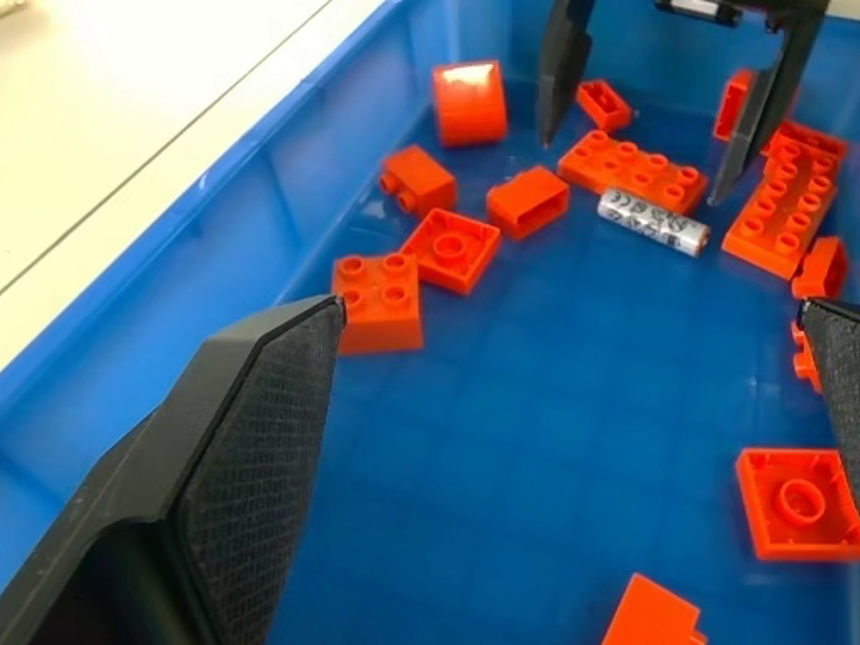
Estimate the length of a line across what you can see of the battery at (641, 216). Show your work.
Actual span ≈ 4.4 cm
Opposite edges: (601, 200), (705, 243)
Apparent span = √((705 - 601)² + (243 - 200)²) = 113 px
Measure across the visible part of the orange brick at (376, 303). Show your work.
Actual span ≈ 3.3 cm
Opposite edges: (374, 258), (380, 351)
Apparent span = √((380 - 374)² + (351 - 258)²) = 93 px
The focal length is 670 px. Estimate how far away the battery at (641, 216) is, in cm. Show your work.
Depth = focal length × actual span / apparent span = 670 × 4.4 / 113 = 26.1 cm
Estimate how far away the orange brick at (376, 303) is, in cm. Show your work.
Depth = focal length × actual span / apparent span = 670 × 3.3 / 93 = 23.8 cm
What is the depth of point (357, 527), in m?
0.19
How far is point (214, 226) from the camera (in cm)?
20.5
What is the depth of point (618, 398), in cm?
22.2
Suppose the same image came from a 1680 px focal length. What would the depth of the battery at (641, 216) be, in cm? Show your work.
Depth = focal length × actual span / apparent span = 1680 × 4.4 / 113 = 65.4 cm
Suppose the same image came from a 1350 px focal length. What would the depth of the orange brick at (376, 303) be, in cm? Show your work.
Depth = focal length × actual span / apparent span = 1350 × 3.3 / 93 = 47.9 cm
